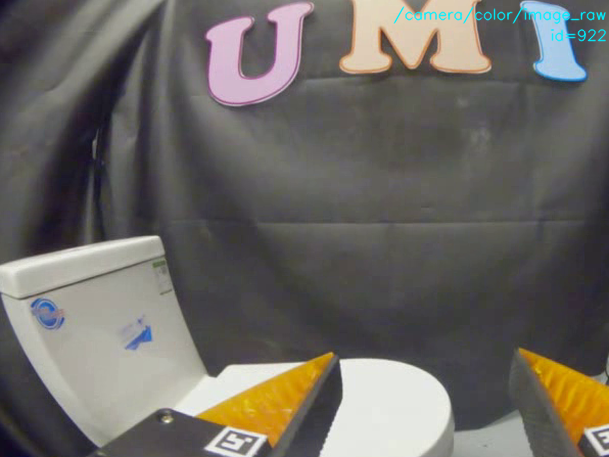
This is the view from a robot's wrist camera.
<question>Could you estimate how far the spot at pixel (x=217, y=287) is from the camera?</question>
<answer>33.8 inches</answer>
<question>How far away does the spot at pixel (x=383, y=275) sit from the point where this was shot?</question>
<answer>28.1 inches</answer>
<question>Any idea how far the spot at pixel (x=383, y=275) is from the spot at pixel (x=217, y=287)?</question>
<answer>17.2 inches</answer>
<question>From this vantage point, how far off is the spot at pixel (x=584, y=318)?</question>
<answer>24.7 inches</answer>
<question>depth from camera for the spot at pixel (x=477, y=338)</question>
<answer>26.3 inches</answer>
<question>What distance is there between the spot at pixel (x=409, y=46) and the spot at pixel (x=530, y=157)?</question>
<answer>16.7 inches</answer>
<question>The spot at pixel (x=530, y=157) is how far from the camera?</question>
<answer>24.1 inches</answer>
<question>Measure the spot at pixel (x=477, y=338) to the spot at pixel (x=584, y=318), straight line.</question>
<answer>13.1 inches</answer>
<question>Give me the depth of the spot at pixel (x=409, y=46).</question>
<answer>26.0 inches</answer>
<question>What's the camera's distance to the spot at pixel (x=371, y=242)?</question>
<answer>28.3 inches</answer>
